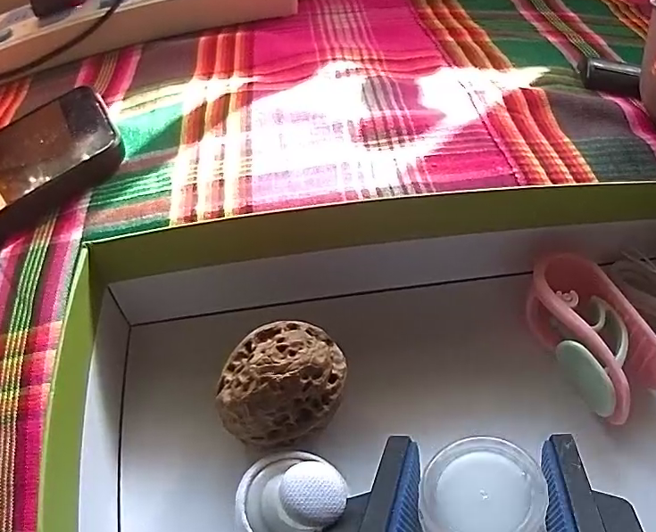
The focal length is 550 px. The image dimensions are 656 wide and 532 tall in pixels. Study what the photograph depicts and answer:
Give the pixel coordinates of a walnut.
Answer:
(280,382)

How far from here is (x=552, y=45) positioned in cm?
27.1

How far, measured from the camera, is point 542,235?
14.6cm

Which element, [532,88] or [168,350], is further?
[532,88]

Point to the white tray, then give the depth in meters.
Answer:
[104, 421], 0.128 meters

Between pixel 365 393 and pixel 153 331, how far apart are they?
0.214 ft

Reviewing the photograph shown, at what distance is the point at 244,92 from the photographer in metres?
0.240

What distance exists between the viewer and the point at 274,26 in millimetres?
293

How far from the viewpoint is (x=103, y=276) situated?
0.142m

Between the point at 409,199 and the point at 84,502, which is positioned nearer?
the point at 84,502

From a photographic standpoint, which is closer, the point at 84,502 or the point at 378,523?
the point at 378,523

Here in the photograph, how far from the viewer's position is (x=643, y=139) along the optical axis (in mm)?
208

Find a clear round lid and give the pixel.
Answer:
[481, 498]

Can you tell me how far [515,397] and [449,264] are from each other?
4.2 centimetres

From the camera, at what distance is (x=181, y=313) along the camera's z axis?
15.5cm

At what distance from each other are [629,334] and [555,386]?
0.024 meters

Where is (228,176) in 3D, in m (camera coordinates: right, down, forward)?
(-0.038, -0.033, 0.201)

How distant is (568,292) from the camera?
0.440 feet

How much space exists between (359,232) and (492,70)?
152 mm

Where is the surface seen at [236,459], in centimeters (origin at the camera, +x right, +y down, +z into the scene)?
(-2.4, 4.6, 12.9)
